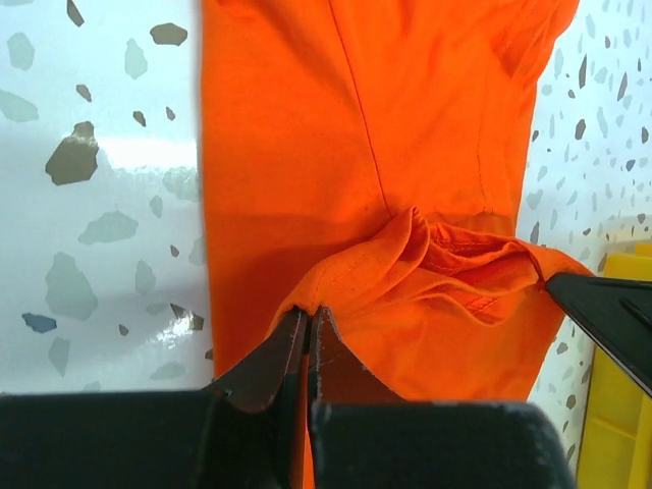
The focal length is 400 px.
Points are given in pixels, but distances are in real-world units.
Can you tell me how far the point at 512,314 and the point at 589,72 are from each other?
0.766 feet

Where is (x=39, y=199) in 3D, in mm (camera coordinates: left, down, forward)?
(105, -17, 141)

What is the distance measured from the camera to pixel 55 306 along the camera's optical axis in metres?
0.149

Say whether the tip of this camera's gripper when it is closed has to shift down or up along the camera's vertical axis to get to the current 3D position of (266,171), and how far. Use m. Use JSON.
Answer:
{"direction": "up", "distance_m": 0.059}

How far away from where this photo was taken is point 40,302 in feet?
0.478

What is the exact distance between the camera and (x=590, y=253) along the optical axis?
37.6 centimetres

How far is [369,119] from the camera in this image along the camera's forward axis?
20.0cm

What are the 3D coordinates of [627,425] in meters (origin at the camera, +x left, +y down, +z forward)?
(-0.286, 0.172, 0.381)

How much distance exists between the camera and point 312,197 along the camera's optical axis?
19.3cm

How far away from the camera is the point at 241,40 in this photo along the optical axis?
166mm

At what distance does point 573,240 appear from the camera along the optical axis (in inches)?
13.98

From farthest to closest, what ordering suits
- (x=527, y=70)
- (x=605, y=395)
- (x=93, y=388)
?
(x=605, y=395)
(x=527, y=70)
(x=93, y=388)

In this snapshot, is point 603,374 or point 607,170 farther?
point 603,374

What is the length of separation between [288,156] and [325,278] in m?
0.064

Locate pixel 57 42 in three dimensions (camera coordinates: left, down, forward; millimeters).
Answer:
(96, -72, 137)

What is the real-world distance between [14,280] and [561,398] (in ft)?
1.466

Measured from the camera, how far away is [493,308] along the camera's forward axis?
224 millimetres

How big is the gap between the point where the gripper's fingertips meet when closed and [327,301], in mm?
10

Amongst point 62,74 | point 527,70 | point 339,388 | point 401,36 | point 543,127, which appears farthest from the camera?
point 543,127

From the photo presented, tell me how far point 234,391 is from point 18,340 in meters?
0.121

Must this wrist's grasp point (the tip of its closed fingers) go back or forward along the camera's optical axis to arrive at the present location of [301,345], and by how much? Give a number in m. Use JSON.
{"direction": "back", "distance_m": 0.045}

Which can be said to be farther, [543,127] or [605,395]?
[605,395]

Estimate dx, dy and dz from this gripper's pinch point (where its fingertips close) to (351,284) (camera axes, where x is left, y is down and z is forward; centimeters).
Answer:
(-1.6, -0.9, 1.4)

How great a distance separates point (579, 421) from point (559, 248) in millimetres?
212

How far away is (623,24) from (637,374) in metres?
0.318

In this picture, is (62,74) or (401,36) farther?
(401,36)

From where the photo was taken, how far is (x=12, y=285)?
141 millimetres
